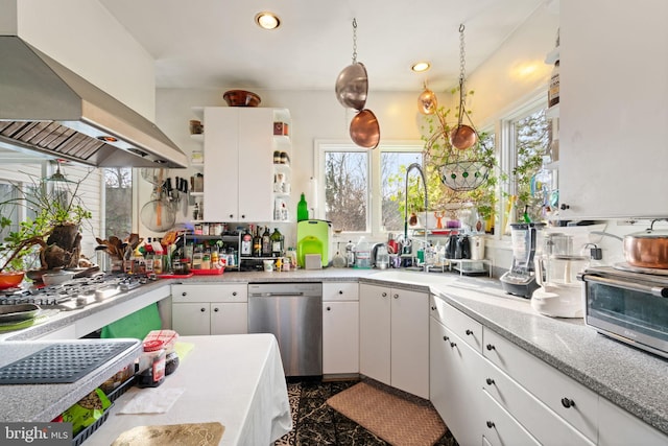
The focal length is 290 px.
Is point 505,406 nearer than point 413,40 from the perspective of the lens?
Yes

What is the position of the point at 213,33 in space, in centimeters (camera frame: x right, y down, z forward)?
(-91, -143, 218)

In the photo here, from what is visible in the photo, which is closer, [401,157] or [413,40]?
[413,40]

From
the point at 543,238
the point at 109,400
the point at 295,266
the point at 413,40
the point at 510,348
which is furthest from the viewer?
the point at 295,266

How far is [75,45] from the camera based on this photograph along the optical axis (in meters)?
1.72

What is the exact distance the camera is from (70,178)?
8.30ft

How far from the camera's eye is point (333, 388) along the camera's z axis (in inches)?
93.8

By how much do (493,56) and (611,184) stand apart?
1.87m

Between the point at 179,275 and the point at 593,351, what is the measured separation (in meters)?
2.71

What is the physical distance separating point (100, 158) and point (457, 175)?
275cm

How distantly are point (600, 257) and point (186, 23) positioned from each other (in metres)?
2.91

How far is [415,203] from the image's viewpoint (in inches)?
114

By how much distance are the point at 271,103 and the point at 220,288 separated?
6.42ft

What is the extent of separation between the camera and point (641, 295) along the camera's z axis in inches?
36.7

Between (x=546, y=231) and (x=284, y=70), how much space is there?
2.46 m

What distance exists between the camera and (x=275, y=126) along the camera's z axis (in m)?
2.83

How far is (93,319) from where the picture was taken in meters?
1.56

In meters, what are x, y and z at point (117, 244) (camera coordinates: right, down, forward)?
(-1.78, 0.18, 2.38)

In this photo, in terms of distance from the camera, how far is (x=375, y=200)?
3.13 metres

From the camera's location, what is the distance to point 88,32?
182 centimetres

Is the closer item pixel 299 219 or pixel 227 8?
pixel 227 8

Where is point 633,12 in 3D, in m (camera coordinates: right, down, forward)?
(0.97, -0.69, 0.94)

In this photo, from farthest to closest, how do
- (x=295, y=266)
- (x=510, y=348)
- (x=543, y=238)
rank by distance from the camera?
(x=295, y=266) > (x=543, y=238) > (x=510, y=348)
